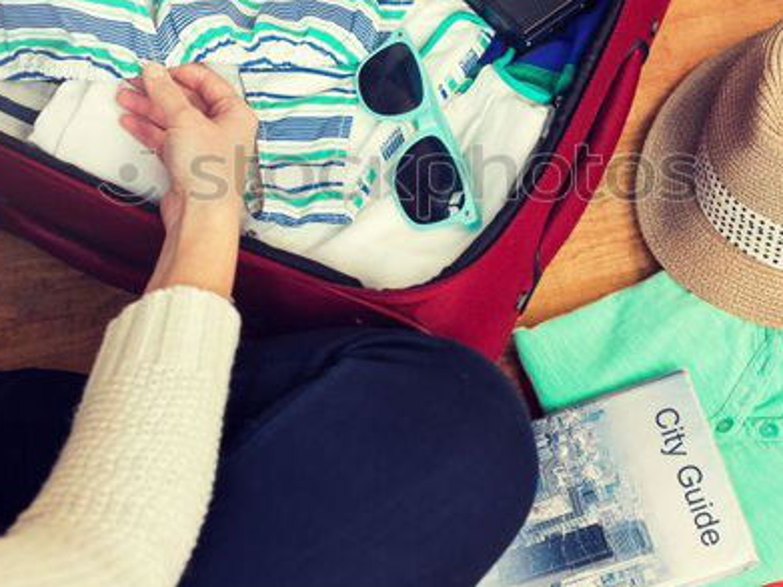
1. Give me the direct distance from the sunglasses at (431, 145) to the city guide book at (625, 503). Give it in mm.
295 millimeters
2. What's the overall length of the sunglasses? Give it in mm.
134 millimeters
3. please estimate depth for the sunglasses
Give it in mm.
1133 millimeters
